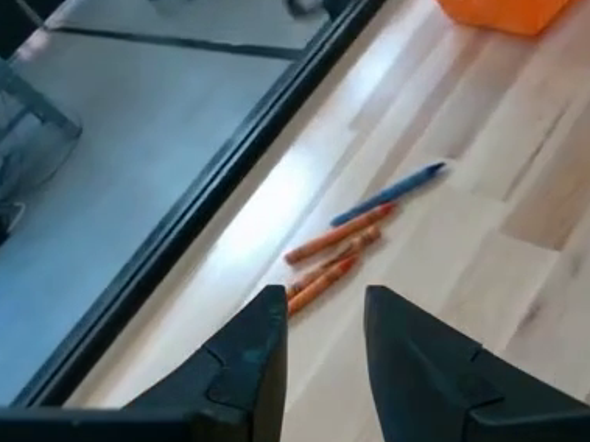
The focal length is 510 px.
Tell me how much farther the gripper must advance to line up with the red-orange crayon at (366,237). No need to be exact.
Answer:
about 9 inches
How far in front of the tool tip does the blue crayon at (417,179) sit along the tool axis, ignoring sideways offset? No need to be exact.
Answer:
about 10 inches
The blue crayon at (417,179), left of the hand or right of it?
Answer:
right
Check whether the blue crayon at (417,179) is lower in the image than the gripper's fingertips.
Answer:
no
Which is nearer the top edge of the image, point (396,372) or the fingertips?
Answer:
the fingertips
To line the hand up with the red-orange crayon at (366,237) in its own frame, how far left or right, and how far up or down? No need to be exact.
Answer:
right by 2 inches, down by 3 inches
